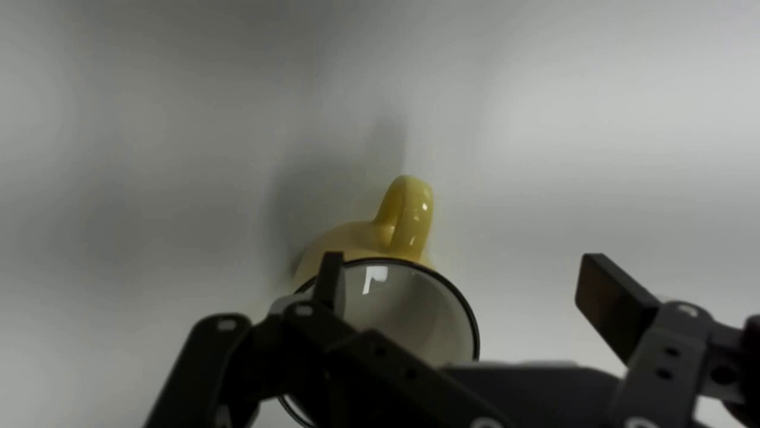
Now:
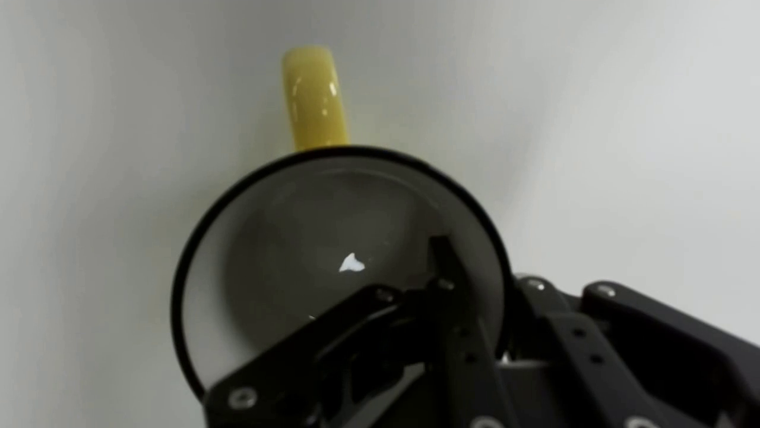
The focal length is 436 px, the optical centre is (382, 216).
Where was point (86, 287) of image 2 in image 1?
hidden
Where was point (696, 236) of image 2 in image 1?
hidden
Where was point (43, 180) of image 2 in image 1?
[170, 306]
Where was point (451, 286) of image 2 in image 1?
on the gripper
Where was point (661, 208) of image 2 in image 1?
hidden
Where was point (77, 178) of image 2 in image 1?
[192, 302]
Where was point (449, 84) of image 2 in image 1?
[442, 210]
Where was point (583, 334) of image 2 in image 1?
on the gripper
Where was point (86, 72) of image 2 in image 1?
[193, 234]
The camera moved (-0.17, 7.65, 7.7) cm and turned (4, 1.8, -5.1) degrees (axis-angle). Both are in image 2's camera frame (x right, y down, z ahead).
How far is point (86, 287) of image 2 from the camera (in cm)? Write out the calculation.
Match in image 1: hidden, so can't triangulate
Depth ≈ 19.4 cm
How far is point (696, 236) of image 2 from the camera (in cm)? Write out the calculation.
Match in image 1: hidden, so can't triangulate
Depth ≈ 22.2 cm
